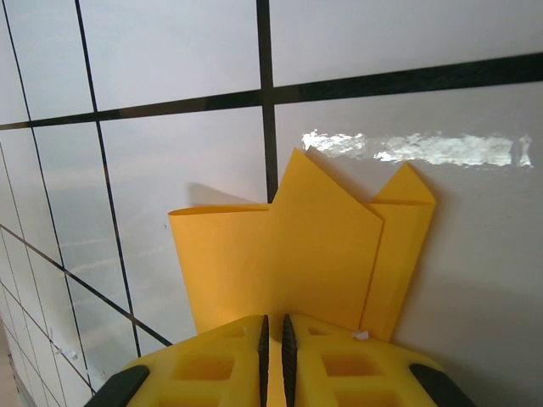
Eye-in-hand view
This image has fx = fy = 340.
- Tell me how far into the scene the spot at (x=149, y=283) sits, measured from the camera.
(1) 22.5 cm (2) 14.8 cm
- 2
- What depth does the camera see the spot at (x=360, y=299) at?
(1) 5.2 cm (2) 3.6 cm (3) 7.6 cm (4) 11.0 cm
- 3
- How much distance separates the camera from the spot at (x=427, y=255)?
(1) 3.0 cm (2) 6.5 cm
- 2
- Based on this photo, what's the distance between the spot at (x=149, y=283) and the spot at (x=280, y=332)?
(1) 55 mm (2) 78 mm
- 2
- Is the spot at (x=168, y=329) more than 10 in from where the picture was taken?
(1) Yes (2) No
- 2
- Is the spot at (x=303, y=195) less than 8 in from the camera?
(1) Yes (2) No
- 1
